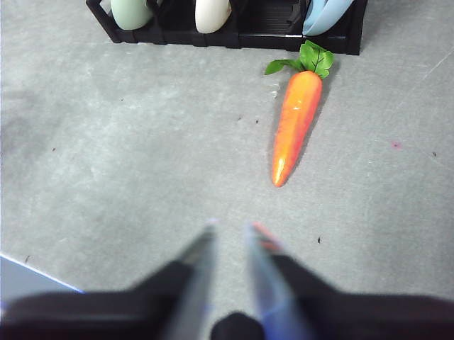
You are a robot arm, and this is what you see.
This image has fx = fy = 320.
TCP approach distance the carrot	249 millimetres.
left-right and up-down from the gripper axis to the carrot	Right 80 millimetres and up 21 millimetres.
